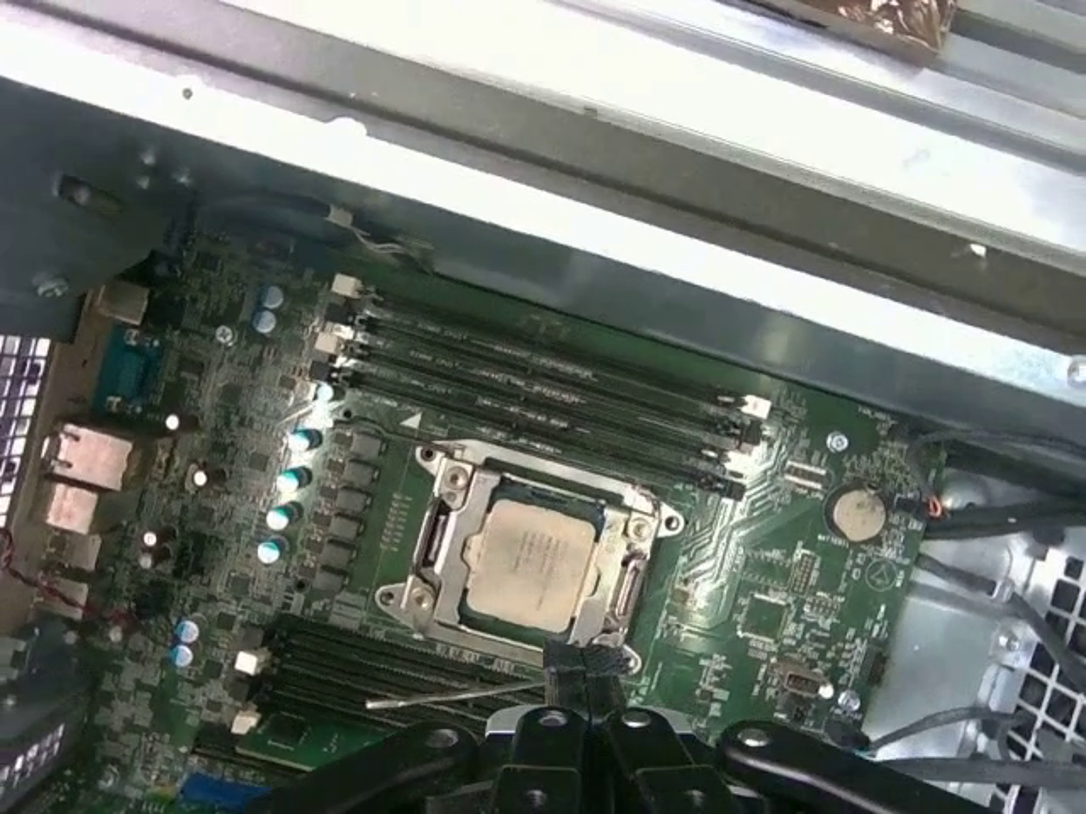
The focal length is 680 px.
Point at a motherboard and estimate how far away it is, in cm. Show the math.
Location: (352, 475)
Opposite edges: (41, 519), (922, 524)
Span in pixels = sqrt((922 - 41)**2 + (524 - 519)**2) = 881 px
Real span ~ 31.7 cm
Distance from the camera = focal length * real span / span in pixels = 680 * 31.7 / 881 = 24.5 cm
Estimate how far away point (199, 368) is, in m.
0.246
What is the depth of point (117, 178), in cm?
17.1
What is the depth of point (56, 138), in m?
0.143
